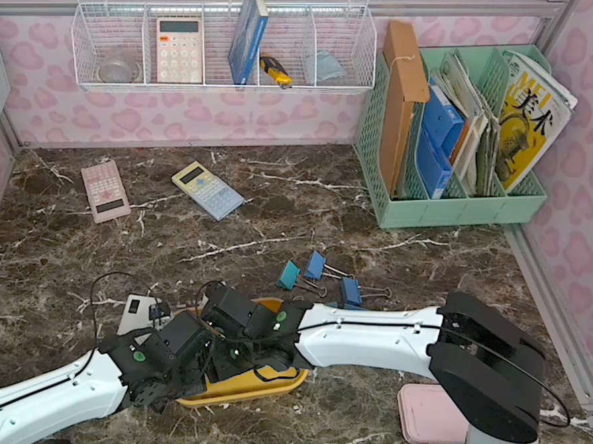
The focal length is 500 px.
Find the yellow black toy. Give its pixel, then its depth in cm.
(269, 65), 97.5 cm
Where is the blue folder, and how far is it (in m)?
(442, 124), 0.979 m
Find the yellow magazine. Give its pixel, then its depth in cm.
(538, 106), 98.8 cm
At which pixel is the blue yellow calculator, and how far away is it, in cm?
(216, 196), 111.0 cm
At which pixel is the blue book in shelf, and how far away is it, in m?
(248, 39), 0.896 m
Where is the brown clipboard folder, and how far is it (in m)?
(407, 86), 0.851 m
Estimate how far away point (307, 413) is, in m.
0.831
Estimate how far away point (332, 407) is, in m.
0.837
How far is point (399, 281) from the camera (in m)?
0.991
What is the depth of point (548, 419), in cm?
82.2
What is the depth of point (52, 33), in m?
1.043
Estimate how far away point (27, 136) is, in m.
1.261
